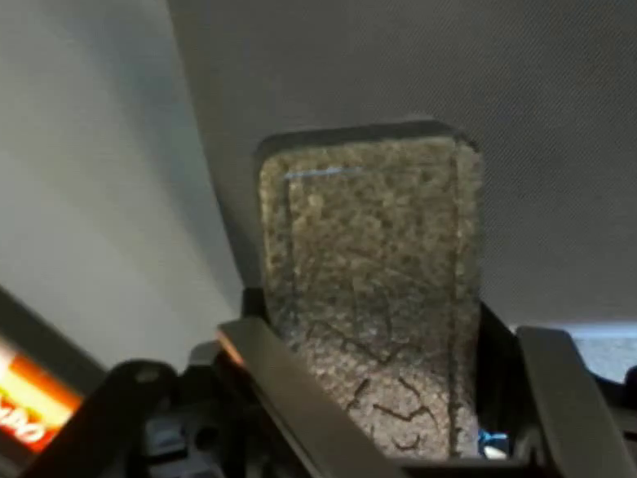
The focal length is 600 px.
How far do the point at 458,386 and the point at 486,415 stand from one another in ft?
0.038

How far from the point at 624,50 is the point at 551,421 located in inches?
9.15

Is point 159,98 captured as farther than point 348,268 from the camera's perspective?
Yes

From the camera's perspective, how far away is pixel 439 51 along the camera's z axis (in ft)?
0.962

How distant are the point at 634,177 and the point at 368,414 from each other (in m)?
0.229

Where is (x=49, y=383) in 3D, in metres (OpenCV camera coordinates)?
(-0.102, 0.055, 0.216)

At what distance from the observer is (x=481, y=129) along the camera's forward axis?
30.8 centimetres

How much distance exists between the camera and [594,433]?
0.097 m

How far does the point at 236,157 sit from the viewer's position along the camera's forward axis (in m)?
0.339

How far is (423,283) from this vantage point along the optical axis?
0.473 ft

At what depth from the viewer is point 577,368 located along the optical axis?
0.126 m

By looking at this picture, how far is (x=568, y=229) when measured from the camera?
0.328 metres

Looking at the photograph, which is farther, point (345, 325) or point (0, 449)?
point (0, 449)

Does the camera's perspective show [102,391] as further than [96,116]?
No

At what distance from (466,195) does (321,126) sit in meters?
0.189

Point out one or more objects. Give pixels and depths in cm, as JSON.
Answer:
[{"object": "eraser", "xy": [372, 215], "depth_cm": 14.1}]

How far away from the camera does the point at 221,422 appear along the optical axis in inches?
4.44

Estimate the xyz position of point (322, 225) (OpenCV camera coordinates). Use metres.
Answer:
(0.001, -0.003, 0.141)
